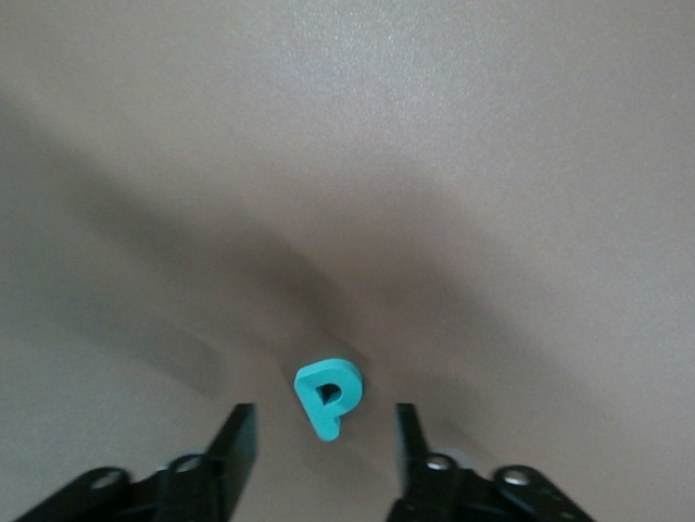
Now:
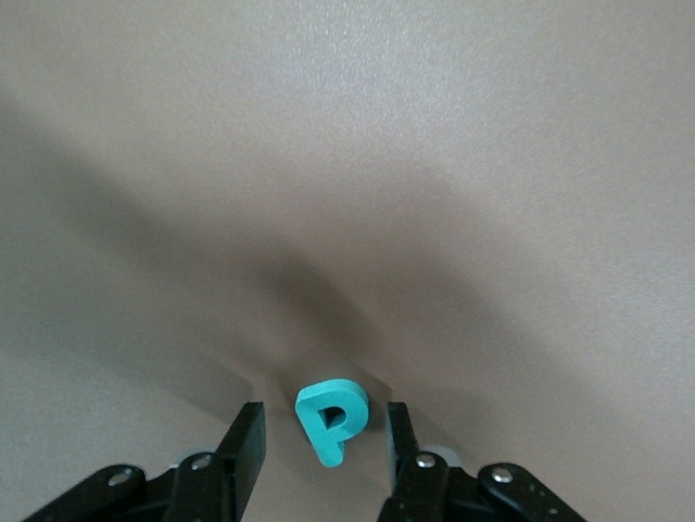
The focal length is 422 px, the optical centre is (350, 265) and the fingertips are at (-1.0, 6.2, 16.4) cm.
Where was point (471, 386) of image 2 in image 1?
[463, 376]
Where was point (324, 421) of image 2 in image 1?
[321, 397]
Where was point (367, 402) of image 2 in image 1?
[361, 381]
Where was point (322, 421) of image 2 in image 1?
[319, 397]
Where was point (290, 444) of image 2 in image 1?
[289, 419]
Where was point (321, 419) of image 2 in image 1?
[319, 395]
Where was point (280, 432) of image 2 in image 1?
[279, 408]
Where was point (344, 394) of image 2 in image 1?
[340, 372]
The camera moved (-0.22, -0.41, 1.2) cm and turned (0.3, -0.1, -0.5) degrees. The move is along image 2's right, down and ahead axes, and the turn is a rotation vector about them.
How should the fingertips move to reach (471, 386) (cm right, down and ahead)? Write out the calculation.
Same point in image 1: (463, 376)
Lens distortion: small
Without the rotation = (463, 376) rotated by (-0.3, 0.1, 0.5) degrees = (463, 379)
Parallax in x = 463 - 471 = -8 px, too small to triangulate
Depth by eye ≈ 15.6 cm
Right of the camera = (x - centre x) × depth / focal length = (471 - 350) × 15.6 / 422 = 4.5 cm
Down from the camera = (y - centre y) × depth / focal length = (386 - 265) × 15.6 / 422 = 4.5 cm
Offset = (right, down, depth) - fingertips = (4.5, 4.5, 15.6) - (-1.0, 6.2, 16.4) = (5.5, -1.7, -0.8) cm
Between the fingers? no
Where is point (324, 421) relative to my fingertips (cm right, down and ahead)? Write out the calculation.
Same point in image 1: (321, 397)
Lens distortion: small
Without the rotation = (321, 397) rotated by (-0.3, 0.1, 0.5) degrees = (321, 399)
Parallax in y = 399 - 421 = -22 px
Pixels from centre = 399 - 265 = 134 px
Depth = (focal length × move down - pixels from centre × move ahead) / parallax = (422 × (-0.41) - 134 × 1.2) / (-22) = (-173.02 - 160.8) / (-22) = -333.82 / (-22) = 15.2 cm
Right of the camera = (x - centre x) × depth / focal length = (324 - 350) × 15.2 / 422 = -0.9 cm
Down from the camera = (y - centre y) × depth / focal length = (421 - 265) × 15.2 / 422 = 5.6 cm
Offset = (right, down, depth) - fingertips = (-0.9, 5.6, 15.2) - (-1.0, 6.2, 16.4) = (0.1, -0.6, -1.2) cm
Between the fingers? yes
